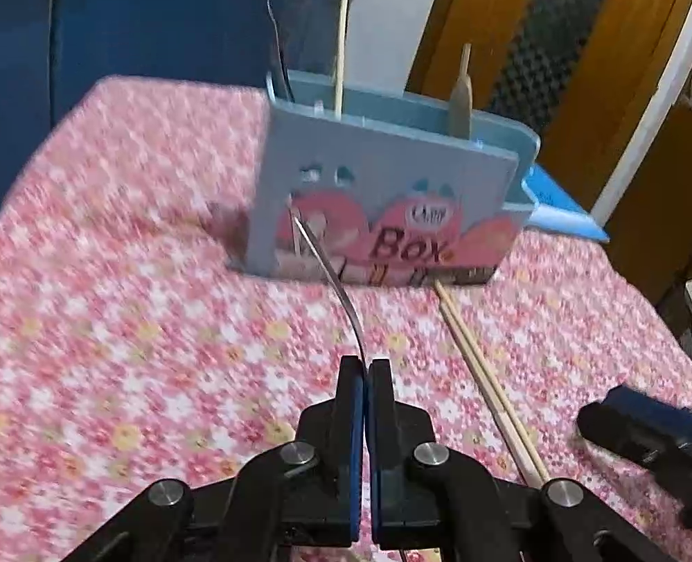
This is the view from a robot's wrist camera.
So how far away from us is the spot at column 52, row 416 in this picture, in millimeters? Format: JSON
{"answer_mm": 153}
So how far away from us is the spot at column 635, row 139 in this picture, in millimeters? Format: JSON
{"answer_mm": 1246}
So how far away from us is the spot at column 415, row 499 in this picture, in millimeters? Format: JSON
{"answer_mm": 71}
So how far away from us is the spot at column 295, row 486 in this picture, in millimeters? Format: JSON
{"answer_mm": 74}
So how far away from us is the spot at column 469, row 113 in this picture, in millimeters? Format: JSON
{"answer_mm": 234}
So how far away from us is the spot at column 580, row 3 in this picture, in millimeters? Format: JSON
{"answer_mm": 1041}
